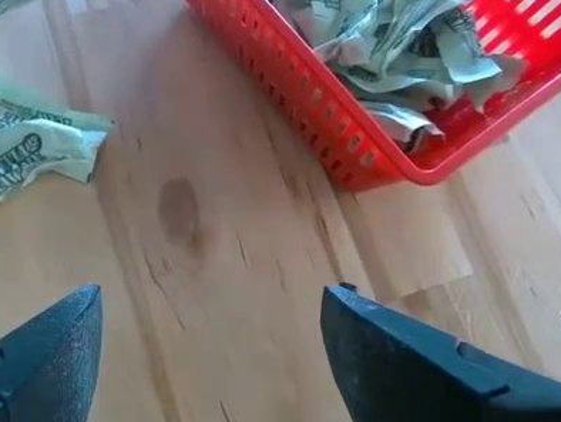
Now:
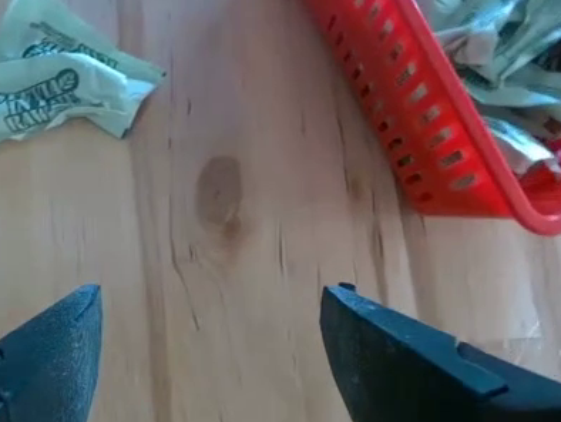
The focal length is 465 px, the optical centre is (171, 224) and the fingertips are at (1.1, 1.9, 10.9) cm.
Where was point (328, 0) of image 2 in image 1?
[232, 34]
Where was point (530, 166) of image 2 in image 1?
[411, 134]
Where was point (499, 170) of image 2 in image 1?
[384, 142]
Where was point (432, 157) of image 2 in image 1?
[342, 144]
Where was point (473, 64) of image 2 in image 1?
[358, 63]
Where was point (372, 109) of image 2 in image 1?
[291, 115]
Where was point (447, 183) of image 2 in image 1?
[359, 162]
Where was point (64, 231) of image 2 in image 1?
[54, 271]
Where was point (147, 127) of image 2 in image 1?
[107, 168]
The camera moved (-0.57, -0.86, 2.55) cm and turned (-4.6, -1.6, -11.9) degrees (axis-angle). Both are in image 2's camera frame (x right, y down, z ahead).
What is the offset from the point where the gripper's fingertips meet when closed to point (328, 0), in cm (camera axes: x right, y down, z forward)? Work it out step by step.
Match in image 1: (232, 34)
Lens distortion: small
Corrected for the turn = (232, 34) rotated by (4.6, 1.6, 11.9) degrees = (291, 7)
Parallax in x = 291 − 328 = -37 px
Pixels from centre = 291 − 171 = 120 px
Depth = (focal length × move right − pixels from centre × move ahead) ÷ parallax = (465 × (-0.57) − 120 × 2.55) ÷ (-37) = (-265.05 − 306) ÷ (-37) = -571.05 ÷ (-37) = 15.4 cm
Right of the camera = (x − centre x) × depth ÷ focal length = (328 − 171) × 15.4 ÷ 465 = 5.2 cm
Down from the camera = (y − centre y) × depth ÷ focal length = (0 − 224) × 15.4 ÷ 465 = -7.4 cm
Offset = (right, down, depth) − fingertips = (5.2, -7.4, 15.4) − (1.1, 1.9, 10.9) = (4.1, -9.3, 4.5) cm
Between the fingers? no
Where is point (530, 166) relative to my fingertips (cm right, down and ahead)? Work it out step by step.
Match in image 1: (411, 134)
Lens distortion: small
Corrected for the turn = (411, 134) rotated by (4.6, 1.6, 11.9) degrees = (449, 148)
Parallax in x = 449 − 530 = -81 px
Pixels from centre = 449 − 171 = 278 px
Depth = (focal length × move right − pixels from centre × move ahead) ÷ parallax = (465 × (-0.57) − 278 × 2.55) ÷ (-81) = (-265.05 − 708.9) ÷ (-81) = -973.95 ÷ (-81) = 12.0 cm
Right of the camera = (x − centre x) × depth ÷ focal length = (530 − 171) × 12.0 ÷ 465 = 9.3 cm
Down from the camera = (y − centre y) × depth ÷ focal length = (166 − 224) × 12.0 ÷ 465 = -1.5 cm
Offset = (right, down, depth) − fingertips = (9.3, -1.5, 12.0) − (1.1, 1.9, 10.9) = (8.2, -3.4, 1.1) cm
Between the fingers? no
